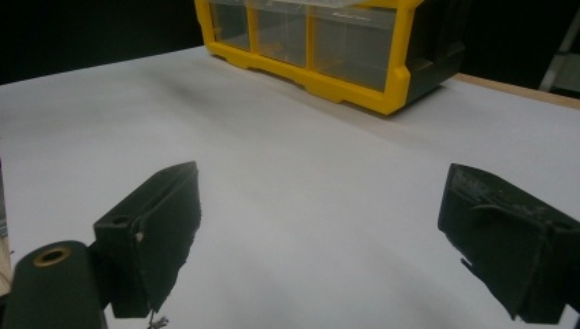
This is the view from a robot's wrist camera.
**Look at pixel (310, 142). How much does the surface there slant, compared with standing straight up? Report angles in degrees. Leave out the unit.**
90

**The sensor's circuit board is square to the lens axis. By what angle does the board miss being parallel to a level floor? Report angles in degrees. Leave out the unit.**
55

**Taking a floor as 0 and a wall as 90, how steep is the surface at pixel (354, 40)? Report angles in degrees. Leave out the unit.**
88

